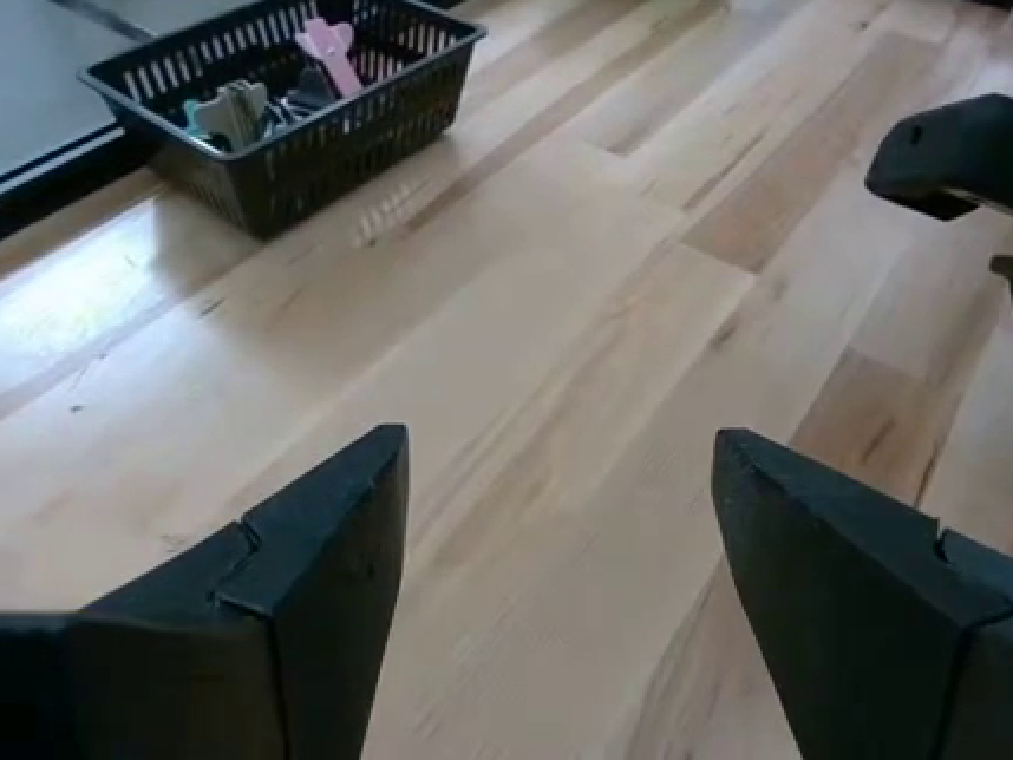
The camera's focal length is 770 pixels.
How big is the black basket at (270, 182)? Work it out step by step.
Real span: about 16.0 cm
Opposite edges: (154, 162), (467, 23)
Span in pixels = sqrt((467 - 154)^2 + (162 - 23)^2) = 342 px
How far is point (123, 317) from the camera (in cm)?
30.2
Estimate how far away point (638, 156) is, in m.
0.39
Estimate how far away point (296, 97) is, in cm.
36.8
